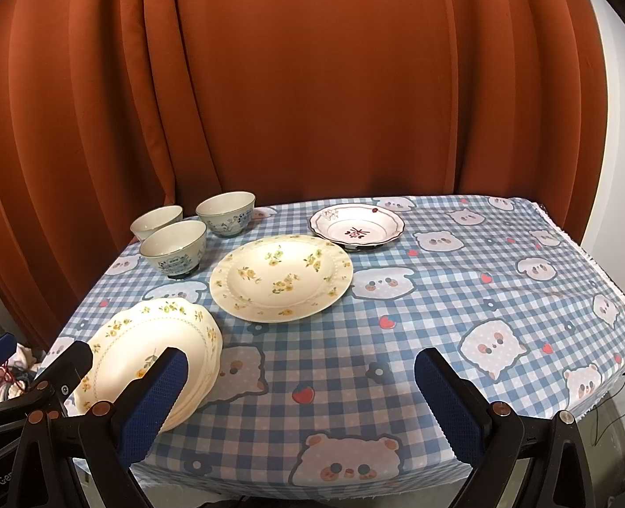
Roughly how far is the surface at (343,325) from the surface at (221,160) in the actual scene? 18.8 inches.
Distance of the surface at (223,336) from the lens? 12.8 inches.
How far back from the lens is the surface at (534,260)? 16.5 inches.
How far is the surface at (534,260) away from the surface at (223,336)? 23.1 inches.
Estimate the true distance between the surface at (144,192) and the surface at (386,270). 26.5 inches.
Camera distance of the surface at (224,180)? 24.5 inches.
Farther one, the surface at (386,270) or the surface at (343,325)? The surface at (386,270).
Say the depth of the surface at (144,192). 26.0 inches.
